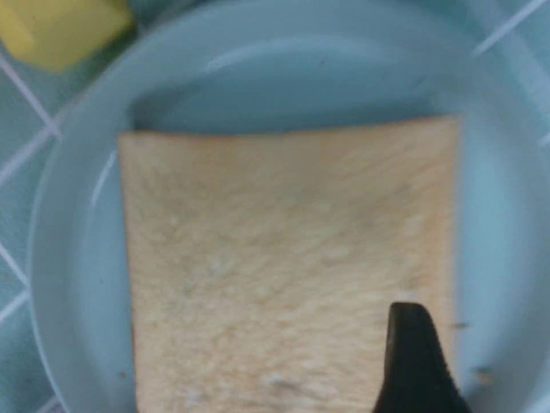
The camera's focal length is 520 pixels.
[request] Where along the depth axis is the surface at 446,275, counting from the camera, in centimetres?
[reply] Roughly 16.6 centimetres
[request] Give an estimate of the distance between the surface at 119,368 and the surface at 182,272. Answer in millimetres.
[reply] Roughly 62 millimetres
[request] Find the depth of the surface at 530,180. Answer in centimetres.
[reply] Roughly 19.1 centimetres
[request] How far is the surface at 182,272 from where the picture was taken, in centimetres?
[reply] Roughly 18.0 centimetres
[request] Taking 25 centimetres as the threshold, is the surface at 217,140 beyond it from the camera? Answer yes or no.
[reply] No
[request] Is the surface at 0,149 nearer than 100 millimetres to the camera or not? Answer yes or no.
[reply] No
